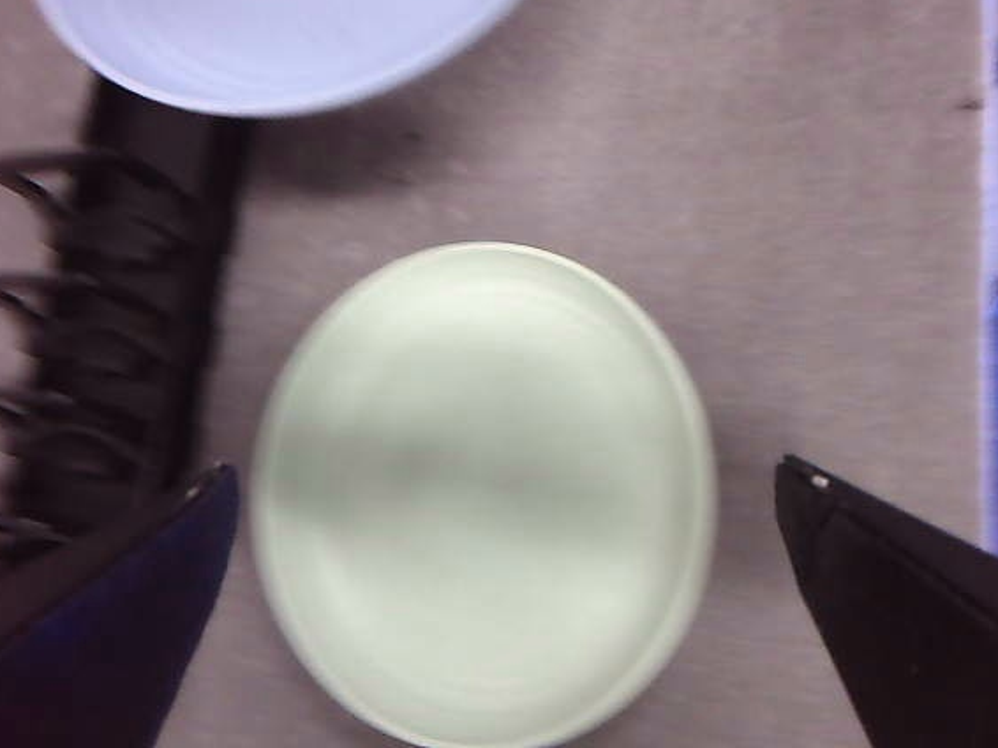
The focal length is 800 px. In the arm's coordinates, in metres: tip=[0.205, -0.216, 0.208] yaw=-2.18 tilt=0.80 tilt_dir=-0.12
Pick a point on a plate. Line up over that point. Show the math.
Plate: pixel (485, 478)
Where the gripper would land: (741, 548)
Error right in the image ≈ -0.104 m
Error up in the image ≈ 0.031 m
Image right, in the arm's axes = (cos(yaw), sin(yaw)) = (cos(-2.18), sin(-2.18)) = (-0.572, -0.820)
Image up, in the arm's axes = (-sin(yaw), cos(yaw)) = (0.820, -0.572)
Move = error right × image right + error up × image up = -0.104 × (-0.572, -0.820) + 0.031 × (0.820, -0.572) = (0.085, 0.068) m
New position = tip + move = (0.205, -0.216) + (0.085, 0.068) = (0.290, -0.148) m
Distance to move = √(0.085² + 0.068²) = 0.109 m
Lined up before moving (within 0.02 m)? 0.109 ≥ 0.02, so no
